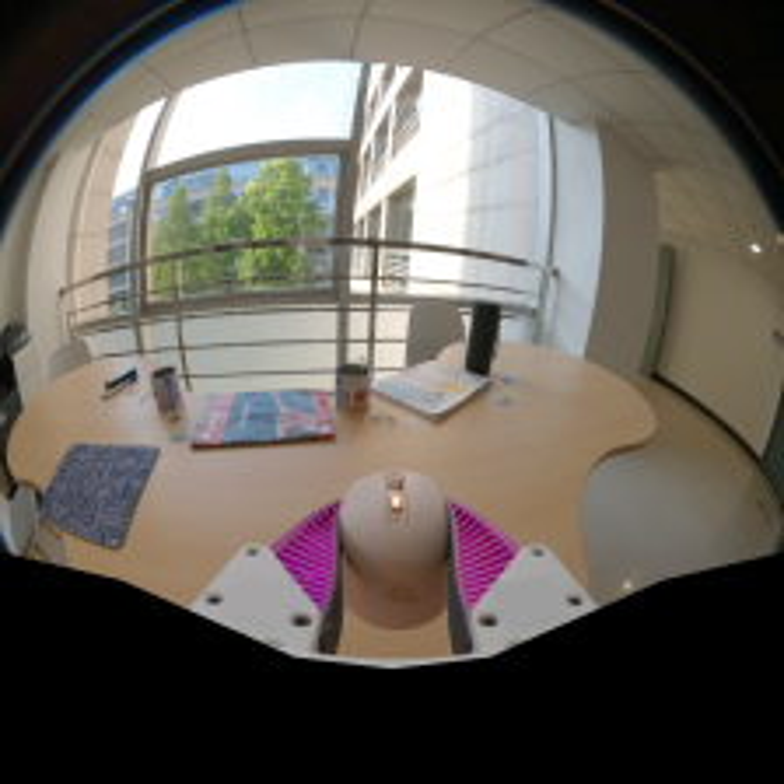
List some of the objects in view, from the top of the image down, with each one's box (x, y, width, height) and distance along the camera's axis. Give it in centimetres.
1. black cylindrical speaker: [466, 301, 34, 73]; 82.5 cm
2. white chair: [406, 301, 60, 67]; 158.1 cm
3. open paper booklet: [374, 360, 116, 60]; 73.7 cm
4. printed mug: [150, 368, 32, 48]; 53.4 cm
5. printed mug: [336, 371, 32, 39]; 61.2 cm
6. blue and red magazine: [189, 388, 147, 60]; 59.4 cm

